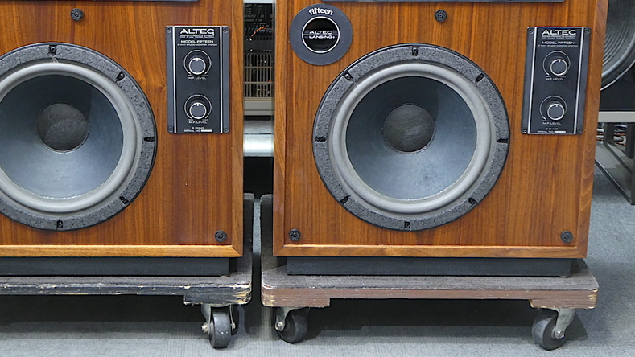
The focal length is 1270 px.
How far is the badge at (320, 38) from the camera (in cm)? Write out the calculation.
Edges: (289, 34), (352, 34)
True size ≈ 12.9 cm
Size in pixels = 352 - 289 = 63 px
Distance from the camera = focal length * true size / size in pixels = 1270 * 12.9 / 63 = 260.0 cm
